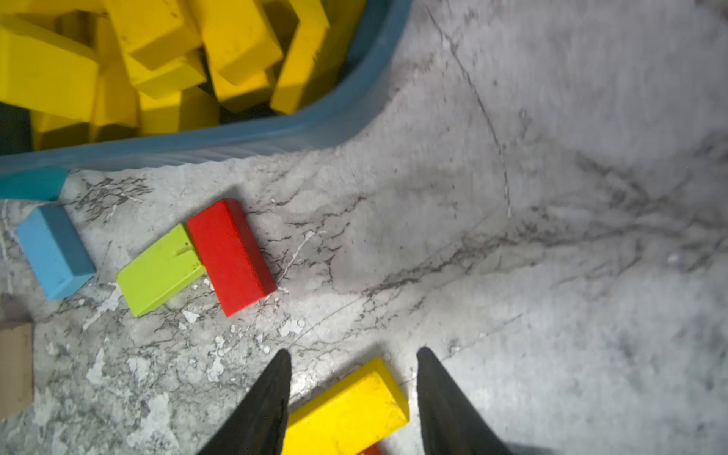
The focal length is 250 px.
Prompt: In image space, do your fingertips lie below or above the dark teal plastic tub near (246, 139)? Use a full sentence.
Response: The fingertips appear below the dark teal plastic tub near (246, 139) in the frame.

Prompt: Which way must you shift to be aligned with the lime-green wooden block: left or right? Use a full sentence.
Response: The lime-green wooden block is positioned to the gripper's left.

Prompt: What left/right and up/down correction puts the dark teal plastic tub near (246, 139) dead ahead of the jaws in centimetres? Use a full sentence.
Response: In the wrist camera view, aligning the jaws with the dark teal plastic tub takes a move of 4.0 centimeters to the left and 7.1 centimeters up.

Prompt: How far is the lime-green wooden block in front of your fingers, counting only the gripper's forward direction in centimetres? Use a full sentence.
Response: Measured along the approach axis, the fingertips are short of the lime-green wooden block by 6.5 centimeters.

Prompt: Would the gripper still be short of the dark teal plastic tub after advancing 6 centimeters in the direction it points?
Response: no

